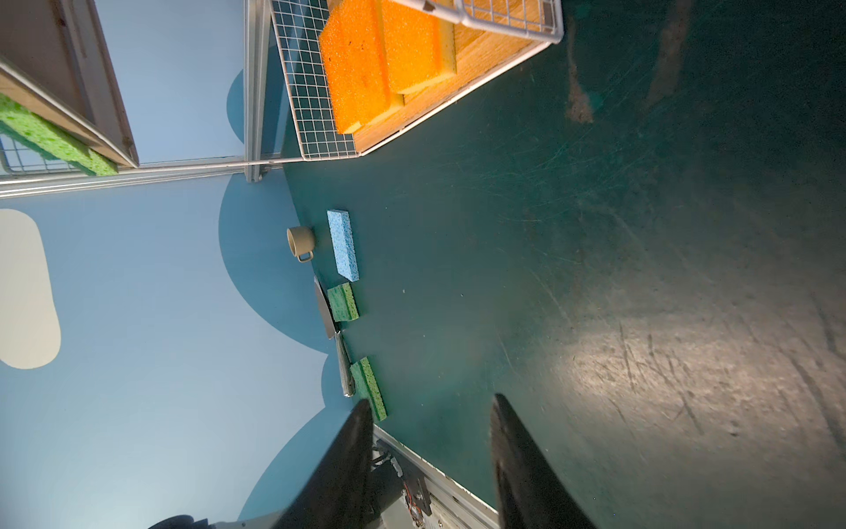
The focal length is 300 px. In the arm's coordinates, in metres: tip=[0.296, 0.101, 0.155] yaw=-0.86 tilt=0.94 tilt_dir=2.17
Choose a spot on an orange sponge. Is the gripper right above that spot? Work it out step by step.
Orange sponge: at (418, 35)
Where the gripper would land: (626, 284)
Error right in the image ~ -0.165 m
Error up in the image ~ 0.141 m
Image right, in the arm's axes = (cos(yaw), sin(yaw)) = (cos(-0.86), sin(-0.86)) = (0.652, -0.758)
Image up, in the arm's axes = (-sin(yaw), cos(yaw)) = (0.758, 0.652)
Move = error right * image right + error up * image up = -0.165 * (0.652, -0.758) + 0.141 * (0.758, 0.652) = (-0.001, 0.217) m
Target = tip + move = (0.296, 0.101) + (-0.001, 0.217) = (0.295, 0.318) m
Length of the move = sqrt((-0.001)**2 + 0.217**2) = 0.217 m
Lined up (within 0.02 m)? 0.217 >= 0.02, so no
